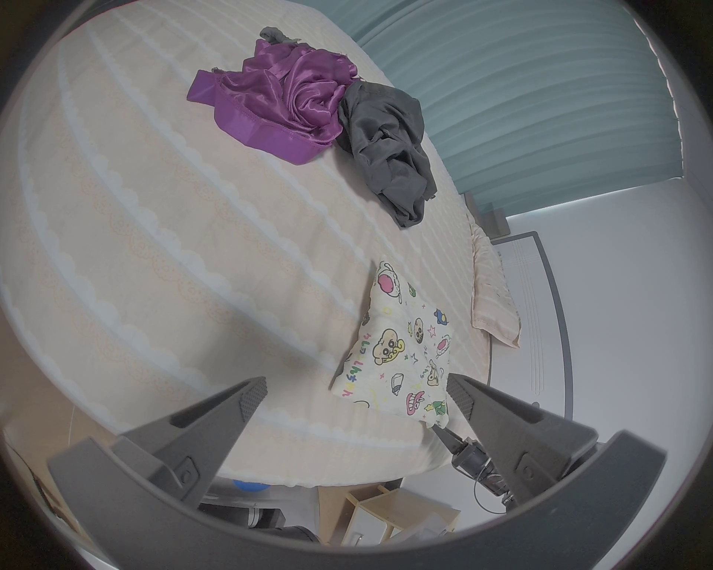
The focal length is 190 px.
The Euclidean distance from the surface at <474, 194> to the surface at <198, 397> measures 195 centimeters.
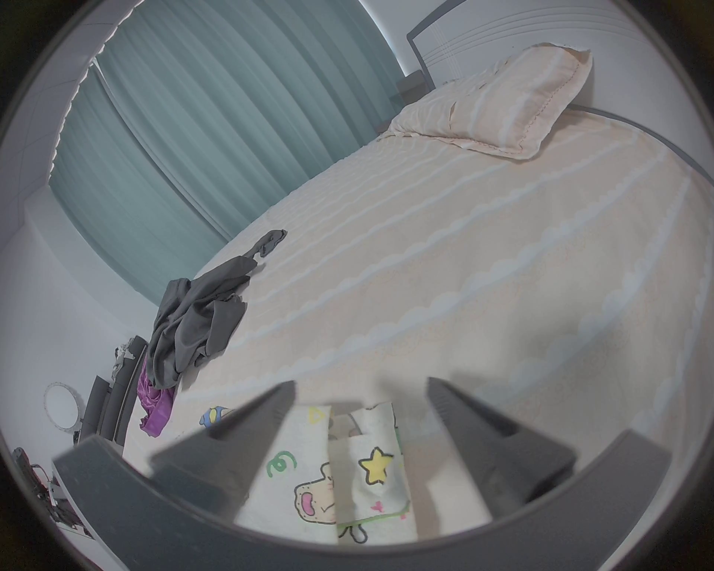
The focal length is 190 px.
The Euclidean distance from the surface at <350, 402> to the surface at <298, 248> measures 30 centimeters.
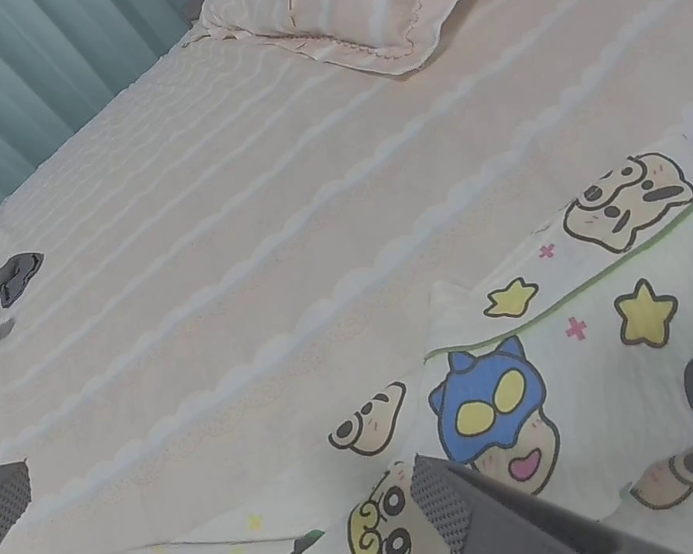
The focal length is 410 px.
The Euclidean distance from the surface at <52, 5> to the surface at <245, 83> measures 107 centimeters.
